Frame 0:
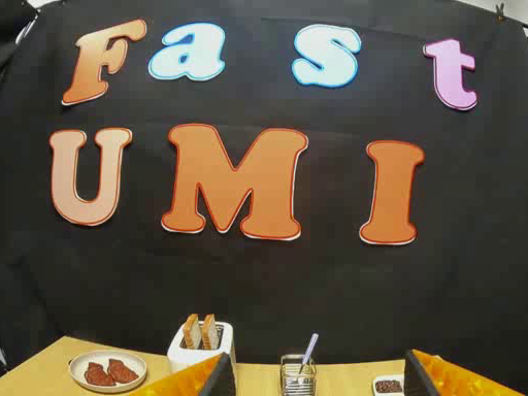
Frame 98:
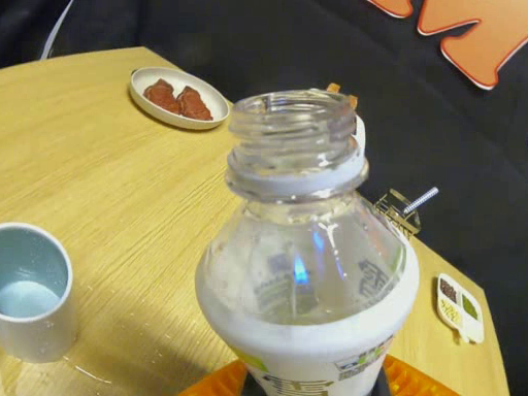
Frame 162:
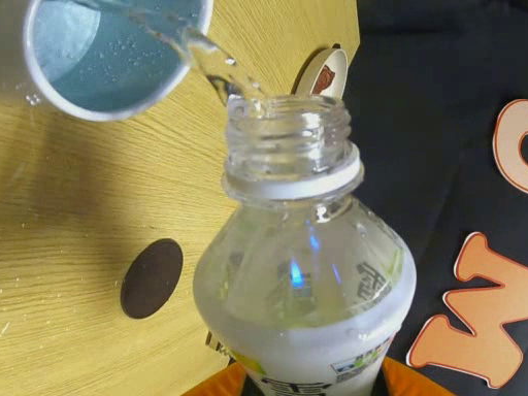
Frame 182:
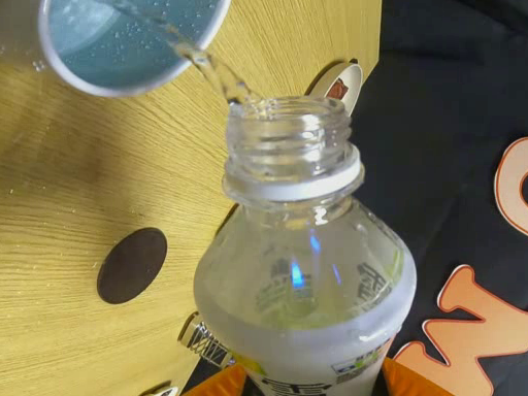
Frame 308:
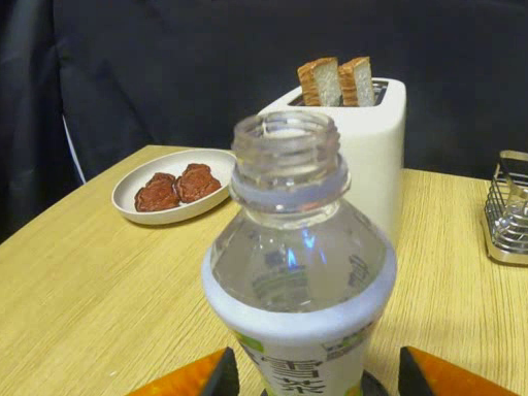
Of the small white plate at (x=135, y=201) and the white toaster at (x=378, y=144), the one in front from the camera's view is the white toaster.
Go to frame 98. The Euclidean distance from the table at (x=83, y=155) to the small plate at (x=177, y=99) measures 27.9 centimeters.
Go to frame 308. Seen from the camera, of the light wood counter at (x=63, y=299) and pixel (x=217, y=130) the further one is pixel (x=217, y=130).
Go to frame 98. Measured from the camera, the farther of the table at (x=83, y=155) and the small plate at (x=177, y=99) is the small plate.
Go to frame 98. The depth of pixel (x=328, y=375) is 7.5 centimeters.
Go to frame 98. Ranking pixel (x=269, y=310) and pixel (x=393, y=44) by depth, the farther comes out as pixel (x=393, y=44).
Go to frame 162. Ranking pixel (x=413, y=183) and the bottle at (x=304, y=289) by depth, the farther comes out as pixel (x=413, y=183).
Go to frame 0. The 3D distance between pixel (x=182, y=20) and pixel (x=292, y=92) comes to 46.9 centimeters.
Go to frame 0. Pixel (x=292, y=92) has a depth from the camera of 82.4 centimeters.
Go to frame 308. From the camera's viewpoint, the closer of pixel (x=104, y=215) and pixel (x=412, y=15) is pixel (x=412, y=15).
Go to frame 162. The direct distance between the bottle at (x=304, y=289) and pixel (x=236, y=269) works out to 1.8 centimeters.
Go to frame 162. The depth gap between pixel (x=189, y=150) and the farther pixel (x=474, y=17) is 35.8 centimeters.
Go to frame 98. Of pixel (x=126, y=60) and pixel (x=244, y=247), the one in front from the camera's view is pixel (x=244, y=247).
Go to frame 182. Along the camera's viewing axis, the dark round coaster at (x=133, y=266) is 31.5 centimeters out.
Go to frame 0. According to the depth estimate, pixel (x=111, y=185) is 85.9 centimeters from the camera.
